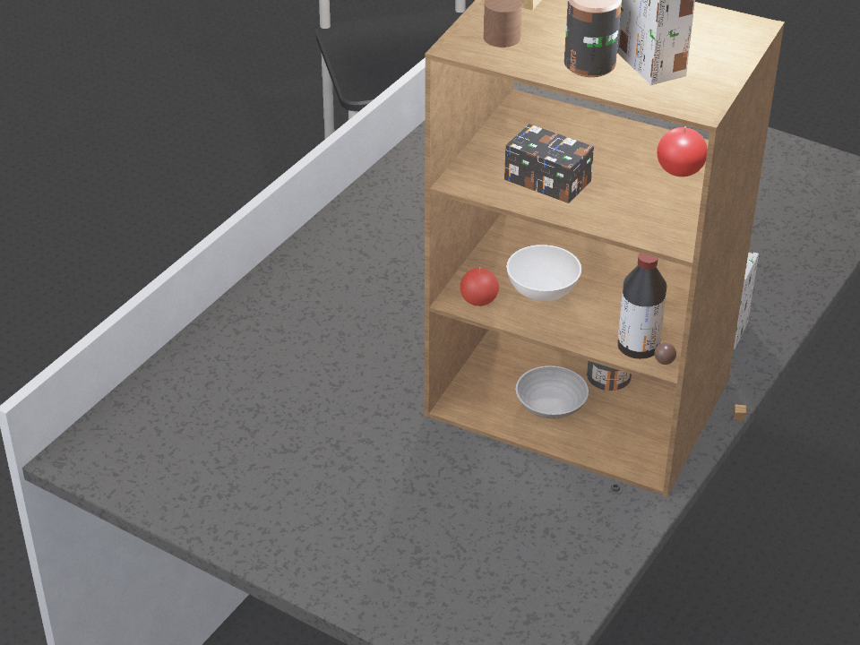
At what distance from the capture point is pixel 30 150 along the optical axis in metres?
4.985

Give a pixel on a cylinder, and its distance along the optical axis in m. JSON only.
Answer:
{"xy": [503, 22], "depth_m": 2.434}

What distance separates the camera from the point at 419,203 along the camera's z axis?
11.070ft

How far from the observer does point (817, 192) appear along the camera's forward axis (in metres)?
3.410

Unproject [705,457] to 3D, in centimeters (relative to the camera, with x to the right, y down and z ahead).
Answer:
(45.8, 22.4, 282.5)

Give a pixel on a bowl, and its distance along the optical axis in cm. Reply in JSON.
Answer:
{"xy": [544, 271], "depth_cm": 280.0}

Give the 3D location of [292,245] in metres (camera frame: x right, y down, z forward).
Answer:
(-0.265, -0.149, 3.269)

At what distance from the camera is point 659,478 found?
2.774 metres

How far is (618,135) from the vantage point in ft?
8.876

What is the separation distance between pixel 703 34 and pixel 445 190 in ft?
1.470

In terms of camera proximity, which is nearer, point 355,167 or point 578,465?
point 578,465

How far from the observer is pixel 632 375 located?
116.88 inches

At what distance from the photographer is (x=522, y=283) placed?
9.121ft

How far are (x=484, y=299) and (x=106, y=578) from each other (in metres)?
0.959

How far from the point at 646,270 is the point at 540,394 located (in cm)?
43.7

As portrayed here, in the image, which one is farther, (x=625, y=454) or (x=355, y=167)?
(x=355, y=167)

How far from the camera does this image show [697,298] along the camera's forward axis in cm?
251.4

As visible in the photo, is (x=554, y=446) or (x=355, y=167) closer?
(x=554, y=446)

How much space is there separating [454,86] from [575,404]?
63.4cm
